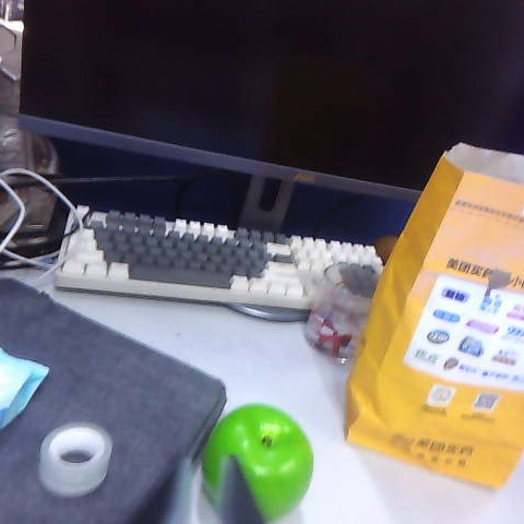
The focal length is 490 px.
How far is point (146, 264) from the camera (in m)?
0.576
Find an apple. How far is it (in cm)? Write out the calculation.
Position in the image: (271, 448)
Edge pixels: (206, 447), (311, 473)
Size in the image = √((311 − 206)² + (473 − 447)²) = 108 px
Physical size ≈ 7.8 cm
Distance = focal length × physical size ÷ size in the image = 490 × 7.8 ÷ 108 = 35.4 cm
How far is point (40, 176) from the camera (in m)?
0.534
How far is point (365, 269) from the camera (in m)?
0.616
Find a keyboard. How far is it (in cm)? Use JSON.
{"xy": [126, 253], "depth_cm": 57.8}
